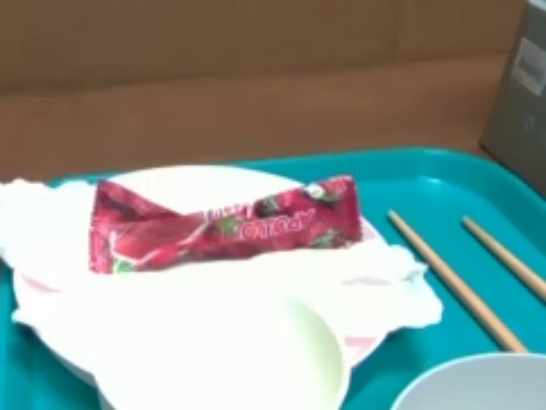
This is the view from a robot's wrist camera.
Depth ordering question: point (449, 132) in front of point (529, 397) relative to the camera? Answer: No
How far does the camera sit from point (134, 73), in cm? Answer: 61.2
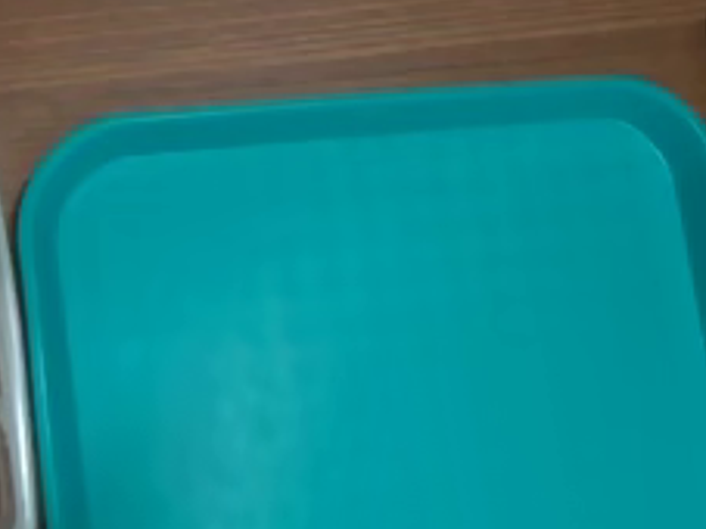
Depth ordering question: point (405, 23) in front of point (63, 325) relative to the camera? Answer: No
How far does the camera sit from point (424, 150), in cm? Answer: 44.6
